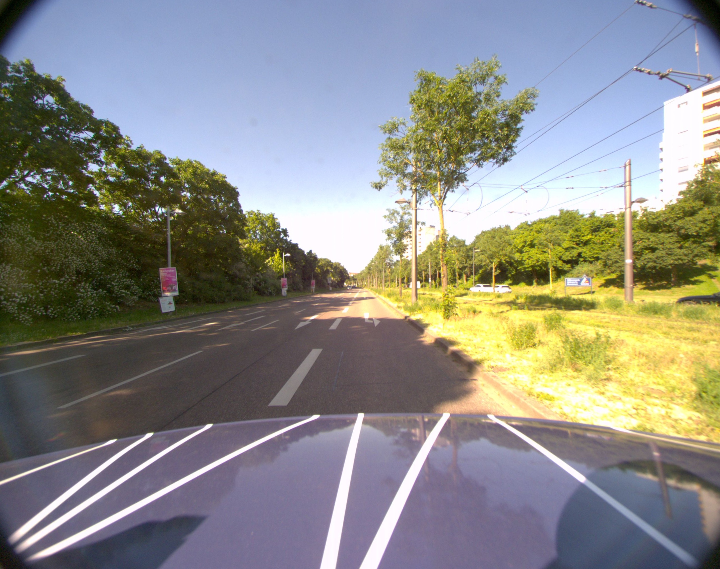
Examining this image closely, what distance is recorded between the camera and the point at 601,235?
34543 millimetres

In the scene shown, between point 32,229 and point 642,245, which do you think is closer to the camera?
point 32,229

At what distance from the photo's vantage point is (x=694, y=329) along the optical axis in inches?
315

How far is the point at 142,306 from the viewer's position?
16.1 metres

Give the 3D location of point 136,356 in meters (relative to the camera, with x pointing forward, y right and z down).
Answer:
(6.75, -6.02, 1.83)

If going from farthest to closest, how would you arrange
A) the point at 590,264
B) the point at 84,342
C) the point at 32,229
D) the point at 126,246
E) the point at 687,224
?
the point at 590,264 > the point at 687,224 > the point at 126,246 > the point at 32,229 > the point at 84,342

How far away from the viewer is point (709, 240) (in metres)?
22.9

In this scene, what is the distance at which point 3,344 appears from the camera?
7.74m

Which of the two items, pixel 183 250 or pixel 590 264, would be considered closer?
pixel 183 250

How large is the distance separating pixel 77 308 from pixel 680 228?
1688 inches

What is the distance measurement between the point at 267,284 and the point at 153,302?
708 inches

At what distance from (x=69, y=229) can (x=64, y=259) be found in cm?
292

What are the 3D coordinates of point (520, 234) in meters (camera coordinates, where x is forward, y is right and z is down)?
(40.88, 25.66, -8.50)

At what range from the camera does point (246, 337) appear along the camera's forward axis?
8.78 meters

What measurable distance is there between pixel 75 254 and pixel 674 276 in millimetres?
46969

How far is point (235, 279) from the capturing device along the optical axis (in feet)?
102

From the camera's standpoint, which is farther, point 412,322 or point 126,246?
point 126,246

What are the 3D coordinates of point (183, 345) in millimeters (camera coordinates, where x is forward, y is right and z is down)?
(7794, -5498, 1793)

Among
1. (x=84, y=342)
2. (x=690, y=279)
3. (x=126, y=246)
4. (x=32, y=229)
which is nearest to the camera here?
(x=84, y=342)

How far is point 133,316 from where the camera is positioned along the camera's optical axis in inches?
530

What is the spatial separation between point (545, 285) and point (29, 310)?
50826 mm

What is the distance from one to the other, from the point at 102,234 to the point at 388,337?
1933cm

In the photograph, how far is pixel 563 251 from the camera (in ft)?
120
